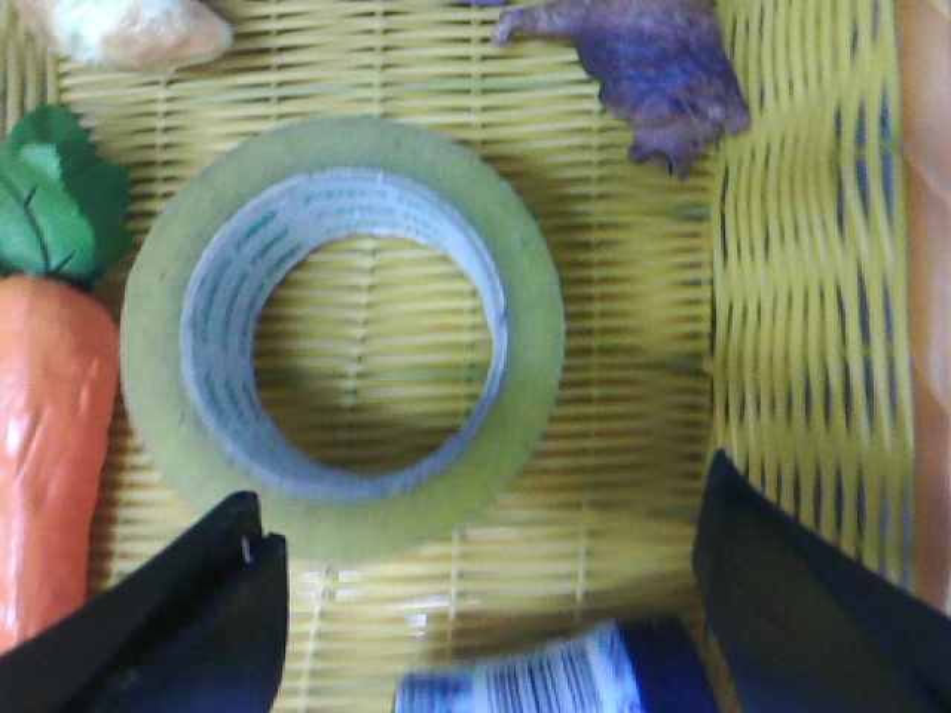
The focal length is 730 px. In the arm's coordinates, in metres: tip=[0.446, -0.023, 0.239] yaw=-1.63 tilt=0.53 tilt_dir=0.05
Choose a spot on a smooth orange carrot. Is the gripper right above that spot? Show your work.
Smooth orange carrot: pixel (57, 333)
Where the gripper would land: (511, 500)
Error right in the image: about -0.124 m
Error up in the image: about 0.051 m
Image right, in the arm's axes = (cos(yaw), sin(yaw)) = (cos(-1.63), sin(-1.63)) = (-0.059, -0.998)
Image up, in the arm's axes = (-sin(yaw), cos(yaw)) = (0.998, -0.059)
Move = error right * image right + error up * image up = -0.124 * (-0.059, -0.998) + 0.051 * (0.998, -0.059) = (0.058, 0.121) m
Target = tip + move = (0.446, -0.023) + (0.058, 0.121) = (0.504, 0.098) m
Length of the move = sqrt(0.058^2 + 0.121^2) = 0.134 m
Lined up (within 0.02 m)? 0.134 >= 0.02, so no
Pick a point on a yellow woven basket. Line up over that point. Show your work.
Yellow woven basket: pixel (737, 293)
Where the gripper would land: (511, 500)
Error right in the image: about 0.069 m
Error up in the image: about 0.061 m
Image right, in the arm's axes = (cos(yaw), sin(yaw)) = (cos(-1.63), sin(-1.63)) = (-0.059, -0.998)
Image up, in the arm's axes = (-sin(yaw), cos(yaw)) = (0.998, -0.059)
Move = error right * image right + error up * image up = 0.069 * (-0.059, -0.998) + 0.061 * (0.998, -0.059) = (0.057, -0.072) m
Target = tip + move = (0.446, -0.023) + (0.057, -0.072) = (0.503, -0.095) m
Length of the move = sqrt(0.057^2 + (-0.072)^2) = 0.092 m
Lined up before the move (within 0.02 m)? 0.092 >= 0.02, so no
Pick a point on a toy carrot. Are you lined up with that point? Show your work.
Toy carrot: pixel (64, 199)
Where the gripper would land: (511, 500)
Error right in the image: about -0.120 m
Error up in the image: about 0.087 m
Image right, in the arm's axes = (cos(yaw), sin(yaw)) = (cos(-1.63), sin(-1.63)) = (-0.059, -0.998)
Image up, in the arm's axes = (-sin(yaw), cos(yaw)) = (0.998, -0.059)
Move = error right * image right + error up * image up = -0.120 * (-0.059, -0.998) + 0.087 * (0.998, -0.059) = (0.094, 0.115) m
Target = tip + move = (0.446, -0.023) + (0.094, 0.115) = (0.540, 0.092) m
Length of the move = sqrt(0.094^2 + 0.115^2) = 0.149 m
Lined up (within 0.02 m)? 0.149 >= 0.02, so no
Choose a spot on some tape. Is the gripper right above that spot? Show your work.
Tape: pixel (308, 184)
Where the gripper would land: (511, 500)
Error right in the image: about -0.048 m
Error up in the image: about 0.084 m
Image right, in the arm's axes = (cos(yaw), sin(yaw)) = (cos(-1.63), sin(-1.63)) = (-0.059, -0.998)
Image up, in the arm's axes = (-sin(yaw), cos(yaw)) = (0.998, -0.059)
Move = error right * image right + error up * image up = -0.048 * (-0.059, -0.998) + 0.084 * (0.998, -0.059) = (0.087, 0.043) m
Target = tip + move = (0.446, -0.023) + (0.087, 0.043) = (0.533, 0.020) m
Length of the move = sqrt(0.087^2 + 0.043^2) = 0.097 m
Lined up (within 0.02 m)? 0.097 >= 0.02, so no
